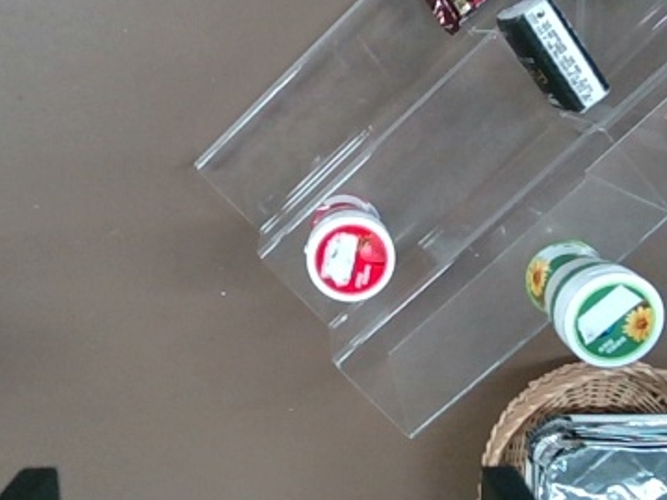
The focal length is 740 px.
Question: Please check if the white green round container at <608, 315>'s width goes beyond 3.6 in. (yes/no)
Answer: no

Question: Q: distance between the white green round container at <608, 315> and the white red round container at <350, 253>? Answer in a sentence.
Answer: The actual distance between the white green round container at <608, 315> and the white red round container at <350, 253> is close to 5.4 in.

